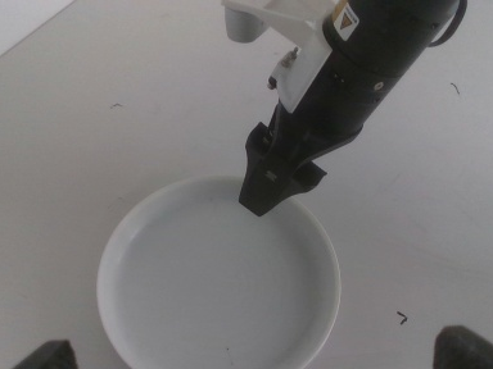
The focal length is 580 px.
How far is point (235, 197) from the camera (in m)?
0.525
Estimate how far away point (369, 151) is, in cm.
55.6
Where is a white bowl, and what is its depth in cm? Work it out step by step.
Position in the image: (220, 287)
Edges: (105, 249), (329, 332)
Apparent size = √((329 - 105)² + (332 - 249)²) = 239 px
True size ≈ 19.4 cm
Distance = focal length × true size / apparent size = 580 × 19.4 / 239 = 47.1 cm
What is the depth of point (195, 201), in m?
0.526
